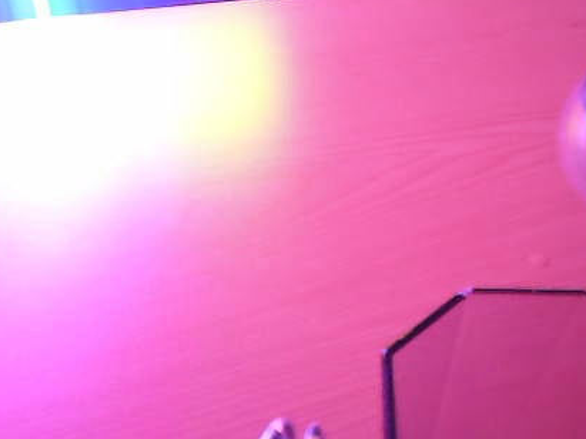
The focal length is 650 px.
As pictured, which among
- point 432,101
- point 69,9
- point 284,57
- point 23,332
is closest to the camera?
point 23,332

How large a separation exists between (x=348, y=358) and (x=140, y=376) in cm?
8.8

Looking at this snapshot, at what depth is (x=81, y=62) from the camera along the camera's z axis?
0.573 meters

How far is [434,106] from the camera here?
1.590 ft

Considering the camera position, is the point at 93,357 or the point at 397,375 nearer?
the point at 397,375

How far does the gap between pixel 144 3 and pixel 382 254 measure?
165.1 centimetres

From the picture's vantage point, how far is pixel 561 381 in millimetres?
173

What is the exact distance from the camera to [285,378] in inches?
10.99

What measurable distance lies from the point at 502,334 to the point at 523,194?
23.2 cm

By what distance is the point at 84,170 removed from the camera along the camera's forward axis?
1.393ft

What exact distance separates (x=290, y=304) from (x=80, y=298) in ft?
0.330

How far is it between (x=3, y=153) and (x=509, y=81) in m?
0.379

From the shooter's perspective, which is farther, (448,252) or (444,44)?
(444,44)

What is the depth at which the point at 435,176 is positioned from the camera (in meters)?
0.403

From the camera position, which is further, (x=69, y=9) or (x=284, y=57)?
(x=69, y=9)

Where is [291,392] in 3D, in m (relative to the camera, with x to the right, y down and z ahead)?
(0.000, 0.072, 0.273)

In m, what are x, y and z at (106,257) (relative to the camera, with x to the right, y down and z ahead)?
(-0.096, 0.019, 0.352)

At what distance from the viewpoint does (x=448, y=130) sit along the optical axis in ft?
1.481

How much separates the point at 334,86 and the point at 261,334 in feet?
0.902

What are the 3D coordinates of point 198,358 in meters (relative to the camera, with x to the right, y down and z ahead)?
(-0.040, 0.060, 0.291)

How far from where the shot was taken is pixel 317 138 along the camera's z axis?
447 mm

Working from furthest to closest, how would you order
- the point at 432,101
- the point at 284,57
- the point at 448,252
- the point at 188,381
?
the point at 284,57, the point at 432,101, the point at 448,252, the point at 188,381

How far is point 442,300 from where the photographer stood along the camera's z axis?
1.021 ft
